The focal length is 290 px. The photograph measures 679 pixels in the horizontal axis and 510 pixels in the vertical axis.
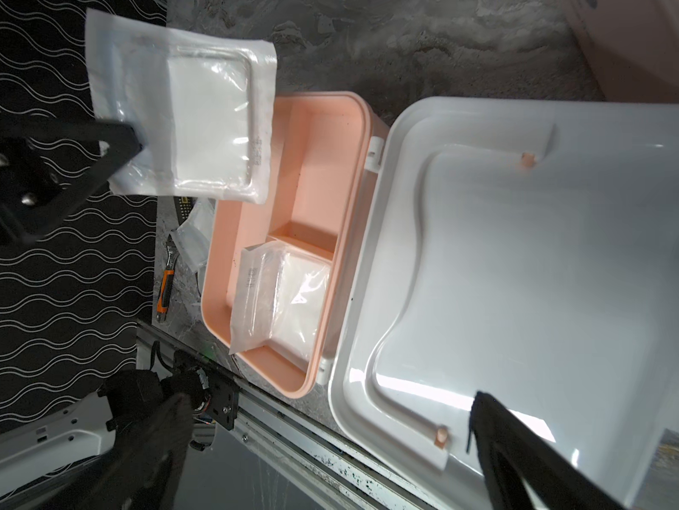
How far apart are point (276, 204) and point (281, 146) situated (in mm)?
48

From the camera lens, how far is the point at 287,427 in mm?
401

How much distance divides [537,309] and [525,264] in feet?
0.078

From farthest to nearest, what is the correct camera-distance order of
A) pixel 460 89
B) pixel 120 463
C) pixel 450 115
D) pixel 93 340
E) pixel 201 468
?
pixel 93 340 > pixel 201 468 > pixel 460 89 > pixel 450 115 > pixel 120 463

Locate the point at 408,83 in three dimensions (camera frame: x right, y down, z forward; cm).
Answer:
(7.4, -17.1, 30.4)

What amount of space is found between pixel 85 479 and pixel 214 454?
537 millimetres

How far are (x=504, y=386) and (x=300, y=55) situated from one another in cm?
42.2

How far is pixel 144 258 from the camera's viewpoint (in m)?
0.681

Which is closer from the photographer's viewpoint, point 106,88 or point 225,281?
point 106,88

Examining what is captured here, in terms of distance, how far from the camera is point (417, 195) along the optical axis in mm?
196

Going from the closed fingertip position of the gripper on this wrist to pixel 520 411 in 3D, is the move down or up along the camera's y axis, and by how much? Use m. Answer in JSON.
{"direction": "down", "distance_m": 0.035}

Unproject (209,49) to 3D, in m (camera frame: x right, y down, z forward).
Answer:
(-0.087, -0.128, 0.187)

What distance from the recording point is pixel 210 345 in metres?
0.511

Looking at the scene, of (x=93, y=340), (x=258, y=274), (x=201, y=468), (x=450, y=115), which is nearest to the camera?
(x=450, y=115)

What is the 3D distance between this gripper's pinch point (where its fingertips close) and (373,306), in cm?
12.1

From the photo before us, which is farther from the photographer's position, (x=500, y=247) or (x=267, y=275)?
(x=267, y=275)

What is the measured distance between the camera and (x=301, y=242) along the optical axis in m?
0.252

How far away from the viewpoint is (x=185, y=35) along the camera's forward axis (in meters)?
0.182

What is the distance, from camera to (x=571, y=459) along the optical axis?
15.3 centimetres

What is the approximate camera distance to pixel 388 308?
209 mm

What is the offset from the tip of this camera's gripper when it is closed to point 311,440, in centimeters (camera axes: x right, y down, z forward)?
(-3.6, 17.7, 28.2)

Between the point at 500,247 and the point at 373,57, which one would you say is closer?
the point at 500,247

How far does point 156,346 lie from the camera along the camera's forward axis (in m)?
0.602

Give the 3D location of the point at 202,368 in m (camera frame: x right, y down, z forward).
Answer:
(-0.244, 0.188, 0.506)

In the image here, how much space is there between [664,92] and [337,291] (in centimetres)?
20.0

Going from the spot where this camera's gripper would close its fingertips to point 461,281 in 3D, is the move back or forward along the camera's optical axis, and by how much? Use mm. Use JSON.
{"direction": "forward", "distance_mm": 88}

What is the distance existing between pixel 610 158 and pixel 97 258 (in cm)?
80.8
